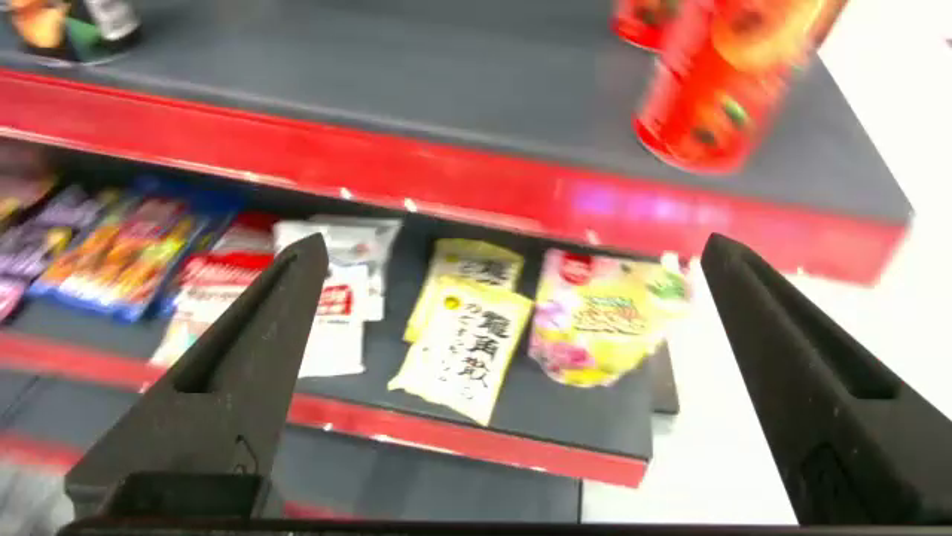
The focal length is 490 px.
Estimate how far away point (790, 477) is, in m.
0.090
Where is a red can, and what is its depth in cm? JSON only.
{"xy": [741, 42], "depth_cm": 22.6}
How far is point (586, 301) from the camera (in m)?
0.556
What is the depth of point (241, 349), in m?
0.089
